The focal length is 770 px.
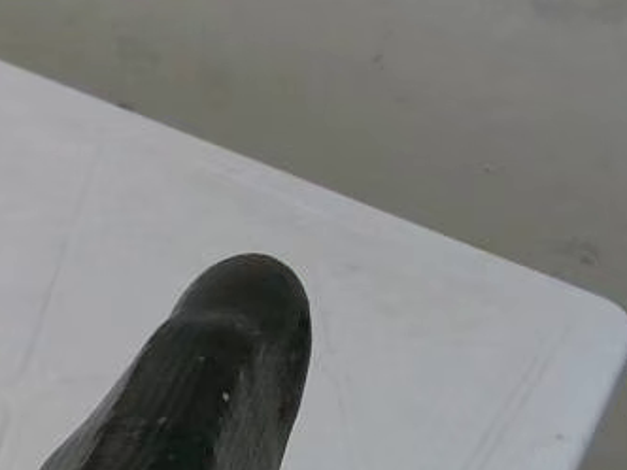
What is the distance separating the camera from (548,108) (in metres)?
0.478

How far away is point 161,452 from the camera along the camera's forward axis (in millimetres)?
63

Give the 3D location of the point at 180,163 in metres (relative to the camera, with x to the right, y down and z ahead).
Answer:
(-0.078, -0.043, 0.479)

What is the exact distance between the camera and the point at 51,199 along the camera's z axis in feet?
1.381

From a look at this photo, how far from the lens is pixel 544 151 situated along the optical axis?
0.490 metres

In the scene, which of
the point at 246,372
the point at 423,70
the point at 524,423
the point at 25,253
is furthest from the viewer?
the point at 423,70

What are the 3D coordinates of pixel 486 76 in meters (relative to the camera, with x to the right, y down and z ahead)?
(0.113, -0.104, 0.494)

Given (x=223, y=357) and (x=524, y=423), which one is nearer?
(x=223, y=357)

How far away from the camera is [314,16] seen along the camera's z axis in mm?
558

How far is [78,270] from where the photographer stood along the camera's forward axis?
36.3 cm

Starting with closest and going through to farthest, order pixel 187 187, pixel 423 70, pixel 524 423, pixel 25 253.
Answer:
1. pixel 524 423
2. pixel 25 253
3. pixel 187 187
4. pixel 423 70

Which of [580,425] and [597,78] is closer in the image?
[580,425]

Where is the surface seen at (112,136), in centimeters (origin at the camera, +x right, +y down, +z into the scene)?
(-12.3, -6.1, 50.2)

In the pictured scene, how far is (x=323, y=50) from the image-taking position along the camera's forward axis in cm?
56.4

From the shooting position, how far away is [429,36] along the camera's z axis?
508mm

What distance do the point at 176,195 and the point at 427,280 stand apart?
150 millimetres

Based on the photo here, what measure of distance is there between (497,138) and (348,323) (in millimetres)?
214

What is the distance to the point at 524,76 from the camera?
1.574 ft

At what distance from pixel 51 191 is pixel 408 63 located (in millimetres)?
243

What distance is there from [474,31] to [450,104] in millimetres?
53

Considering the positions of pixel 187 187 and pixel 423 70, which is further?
pixel 423 70

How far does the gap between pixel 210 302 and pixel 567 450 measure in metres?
0.247
